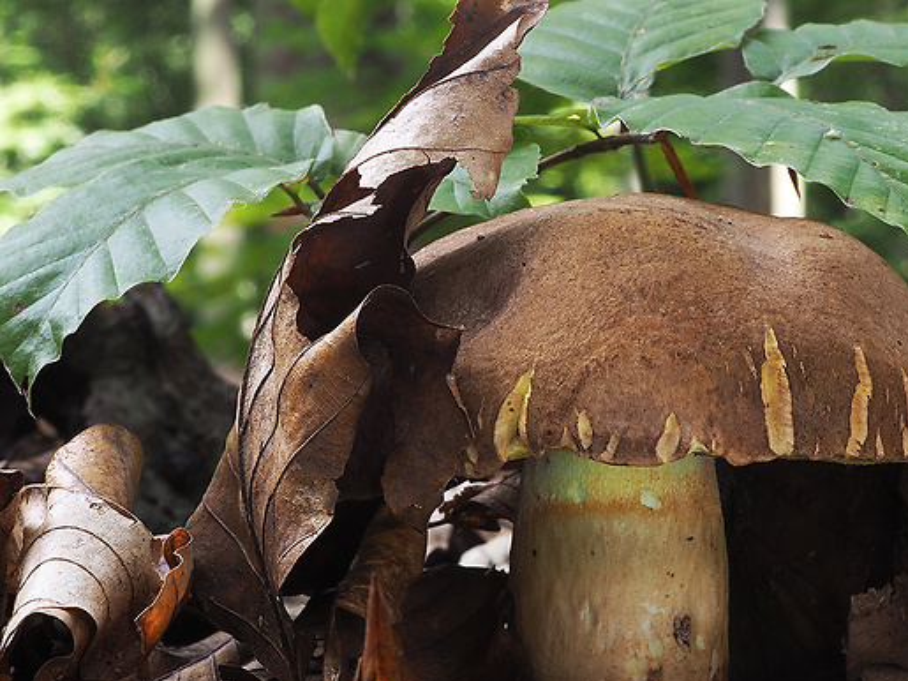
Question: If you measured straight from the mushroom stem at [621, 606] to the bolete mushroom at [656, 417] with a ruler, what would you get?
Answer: 5.5 cm

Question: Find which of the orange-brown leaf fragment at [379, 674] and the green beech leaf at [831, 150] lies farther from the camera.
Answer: The green beech leaf

